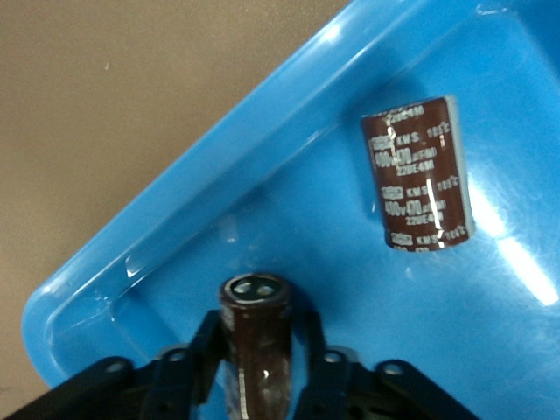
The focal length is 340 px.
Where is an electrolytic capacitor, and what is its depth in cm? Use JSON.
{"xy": [254, 299], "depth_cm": 13.3}
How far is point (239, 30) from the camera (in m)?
0.127
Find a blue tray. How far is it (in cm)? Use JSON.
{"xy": [271, 194], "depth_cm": 14.0}
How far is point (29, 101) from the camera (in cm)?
15.1
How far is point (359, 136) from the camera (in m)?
0.128
